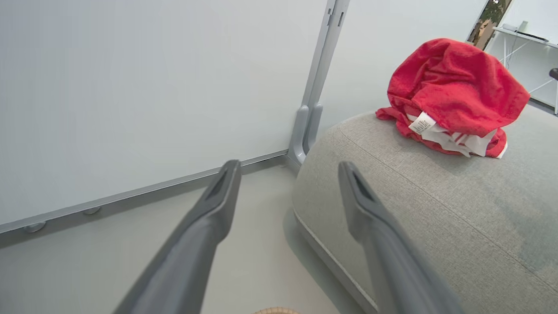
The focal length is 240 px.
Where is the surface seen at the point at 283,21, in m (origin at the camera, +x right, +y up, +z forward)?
(0.011, 0.309, 0.541)

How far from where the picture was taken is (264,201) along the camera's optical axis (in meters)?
0.705

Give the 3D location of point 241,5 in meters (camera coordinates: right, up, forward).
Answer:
(-0.073, 0.300, 0.468)

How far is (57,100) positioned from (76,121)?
0.149 ft

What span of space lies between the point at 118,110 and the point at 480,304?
0.626 metres

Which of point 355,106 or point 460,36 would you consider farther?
point 460,36

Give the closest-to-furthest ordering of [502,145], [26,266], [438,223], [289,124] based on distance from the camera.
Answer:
[438,223], [502,145], [26,266], [289,124]

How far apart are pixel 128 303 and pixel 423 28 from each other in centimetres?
113.8

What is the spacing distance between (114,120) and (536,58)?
173.11 inches

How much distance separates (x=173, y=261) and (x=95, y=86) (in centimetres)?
46.4

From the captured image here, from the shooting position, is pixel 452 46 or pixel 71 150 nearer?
pixel 452 46

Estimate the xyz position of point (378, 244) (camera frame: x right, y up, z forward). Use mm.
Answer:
(28, -25, 68)

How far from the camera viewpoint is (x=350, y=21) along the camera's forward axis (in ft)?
2.162

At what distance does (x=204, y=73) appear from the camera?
0.503 metres

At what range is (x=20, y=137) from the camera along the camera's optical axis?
375 millimetres

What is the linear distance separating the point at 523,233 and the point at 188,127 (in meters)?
0.598

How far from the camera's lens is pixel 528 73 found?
2.896 m

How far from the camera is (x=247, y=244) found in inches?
23.02

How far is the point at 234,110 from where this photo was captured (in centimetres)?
60.0

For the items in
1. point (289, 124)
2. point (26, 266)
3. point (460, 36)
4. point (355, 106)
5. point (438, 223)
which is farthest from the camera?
point (460, 36)

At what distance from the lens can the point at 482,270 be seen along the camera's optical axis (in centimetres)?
28.0

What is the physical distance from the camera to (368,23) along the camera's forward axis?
70.1cm

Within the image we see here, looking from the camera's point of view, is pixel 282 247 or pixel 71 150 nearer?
pixel 71 150
